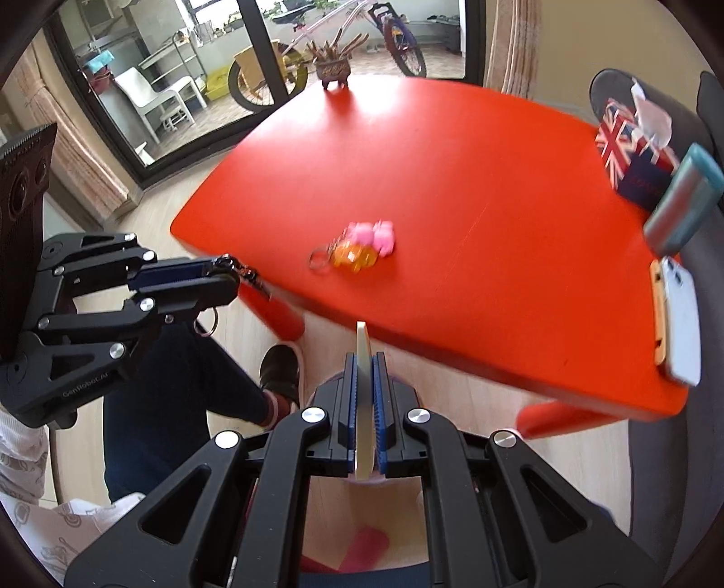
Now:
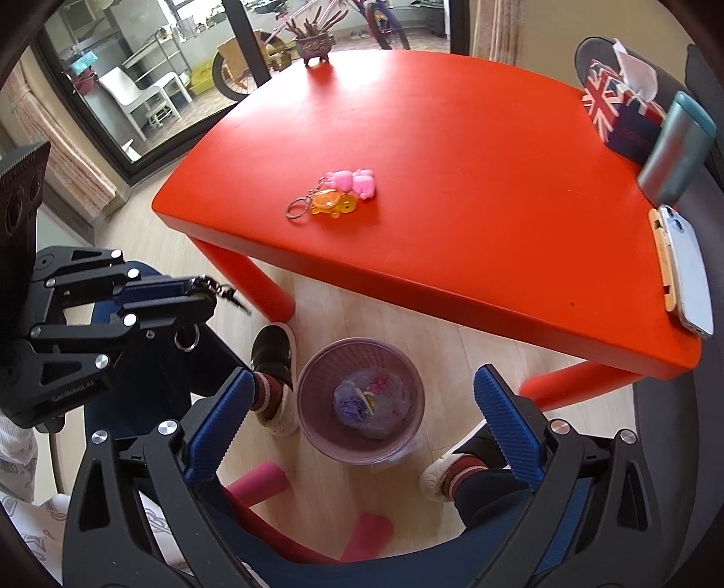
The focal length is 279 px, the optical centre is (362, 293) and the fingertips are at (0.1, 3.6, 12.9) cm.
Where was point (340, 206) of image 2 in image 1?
[360, 260]
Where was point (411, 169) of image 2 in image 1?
[428, 222]
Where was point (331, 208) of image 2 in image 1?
[352, 263]
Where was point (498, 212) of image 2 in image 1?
[507, 269]
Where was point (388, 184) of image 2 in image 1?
[406, 237]
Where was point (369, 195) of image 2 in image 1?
[388, 251]
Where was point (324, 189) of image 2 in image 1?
[346, 242]
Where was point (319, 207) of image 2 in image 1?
[340, 260]
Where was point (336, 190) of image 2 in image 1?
[358, 244]
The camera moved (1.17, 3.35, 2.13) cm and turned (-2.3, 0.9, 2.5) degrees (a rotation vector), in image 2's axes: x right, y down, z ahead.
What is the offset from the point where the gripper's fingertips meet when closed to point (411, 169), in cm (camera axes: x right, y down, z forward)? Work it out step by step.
Match in image 1: (428, 222)
Lens distortion: too large to triangulate
Estimated depth ~ 24.3 cm
Right of the camera ~ 4.6 cm
Down from the camera ~ -11.7 cm
Offset = (right, down, depth) - fingertips = (4.6, -11.7, 24.3) - (0.1, 3.6, 12.9) = (4.5, -15.3, 11.4) cm
Between the fingers? no
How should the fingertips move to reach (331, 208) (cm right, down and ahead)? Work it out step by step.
Match in image 1: (352, 263)
Lens distortion: small
With the camera's turn undone = (352, 263) rotated by (2.3, -0.9, -2.5) degrees = (346, 252)
Shift in y = 252 - 208 = 44 px
Pixels from centre = 252 - 293 = -41 px
Depth = (focal length * move down - pixels from centre * move ahead) / shift = (279 * 3.35 - (-41) * 2.13) / 44 = (934.65 - (-87.33)) / 44 = 1021.98 / 44 = 23.2 cm
Right of the camera ~ -2.6 cm
Down from the camera ~ -7.3 cm
Offset = (right, down, depth) - fingertips = (-2.6, -7.3, 23.2) - (0.1, 3.6, 12.9) = (-2.7, -10.9, 10.3) cm
Between the fingers? no
